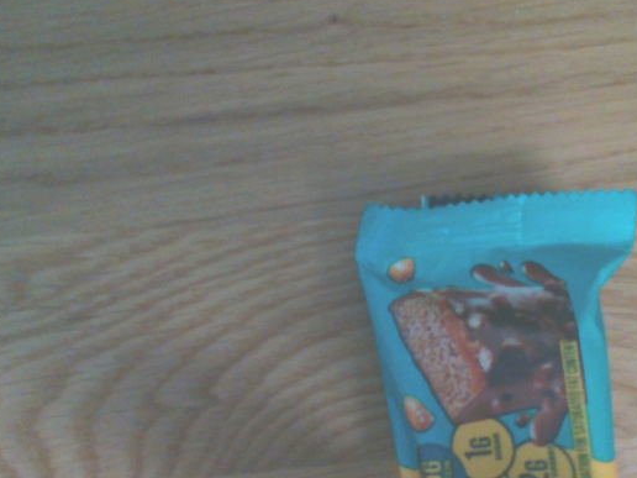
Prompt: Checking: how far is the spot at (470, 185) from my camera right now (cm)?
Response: Looks like 16.1 centimetres.

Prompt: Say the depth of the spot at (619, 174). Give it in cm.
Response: 16.3 centimetres from the camera.

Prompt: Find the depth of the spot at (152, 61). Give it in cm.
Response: That's 15.9 centimetres.

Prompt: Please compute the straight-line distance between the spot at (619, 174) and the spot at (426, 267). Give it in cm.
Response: Estimated: 5.8 centimetres.

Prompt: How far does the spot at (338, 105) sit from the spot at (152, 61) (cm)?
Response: About 4.0 centimetres.

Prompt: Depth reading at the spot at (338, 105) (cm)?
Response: Maybe 16.1 centimetres.

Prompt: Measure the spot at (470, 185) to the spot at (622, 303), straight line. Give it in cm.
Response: 4.2 centimetres or so.

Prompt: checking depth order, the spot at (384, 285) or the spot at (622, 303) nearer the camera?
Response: It's the spot at (384, 285).

